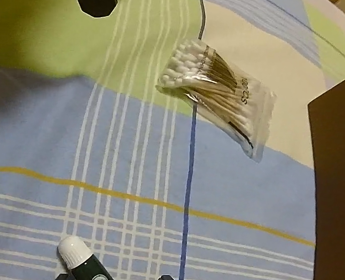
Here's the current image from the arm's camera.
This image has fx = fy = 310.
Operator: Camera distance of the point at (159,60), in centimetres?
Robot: Around 22.3cm
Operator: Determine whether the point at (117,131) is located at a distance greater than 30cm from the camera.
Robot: No
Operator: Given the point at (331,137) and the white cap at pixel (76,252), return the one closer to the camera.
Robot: The white cap at pixel (76,252)
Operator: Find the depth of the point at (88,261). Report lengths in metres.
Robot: Around 0.136m
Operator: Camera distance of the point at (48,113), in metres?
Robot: Around 0.168m
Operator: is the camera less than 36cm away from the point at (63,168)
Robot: Yes
